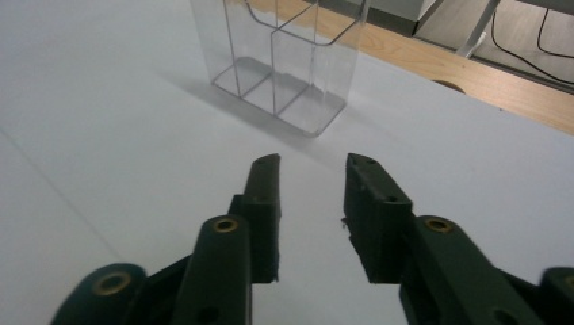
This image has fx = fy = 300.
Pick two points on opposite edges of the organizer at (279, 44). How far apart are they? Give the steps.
Real span ≈ 13.3 cm
Edge pixels: (207, 67), (354, 67)
Apparent span = 354 − 207 = 147 px
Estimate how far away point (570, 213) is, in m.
0.207
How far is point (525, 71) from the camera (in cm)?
132.2
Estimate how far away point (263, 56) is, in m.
0.219
